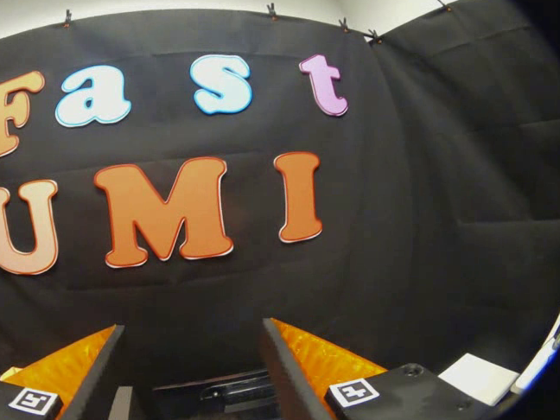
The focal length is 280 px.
**Question:** How far away does the point at column 268, row 94 sit from the point where this was shot? [cm]
**Answer:** 90.3 centimetres

**Question:** How far is the point at column 4, row 38 from me, looking through this camera? [cm]
**Answer:** 42.0 centimetres

**Question:** What's the depth to the point at column 47, row 204? [cm]
**Answer:** 57.1 centimetres

**Question:** Compared with the point at column 190, row 155, is the point at column 340, row 291 closer to the camera? Return a boolean.
**Answer:** False

**Question:** the depth at the point at column 72, row 31? [cm]
**Answer:** 56.6 centimetres

**Question:** I want to know how far the point at column 176, row 242 is from the camera. [cm]
**Answer:** 75.3 centimetres

